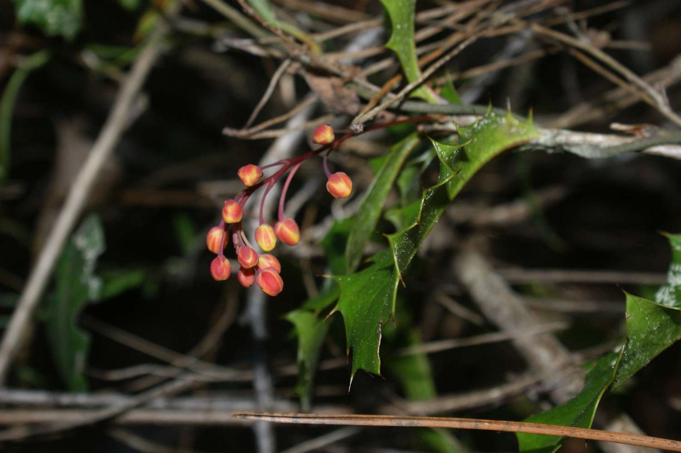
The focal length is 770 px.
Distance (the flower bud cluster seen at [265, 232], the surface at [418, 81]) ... 55 millimetres
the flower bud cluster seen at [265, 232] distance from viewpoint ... 181 millimetres
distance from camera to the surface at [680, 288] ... 180 millimetres
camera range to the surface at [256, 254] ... 180 millimetres
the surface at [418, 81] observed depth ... 193 millimetres
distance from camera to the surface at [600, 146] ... 189 millimetres
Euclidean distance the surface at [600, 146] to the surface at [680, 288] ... 39 millimetres
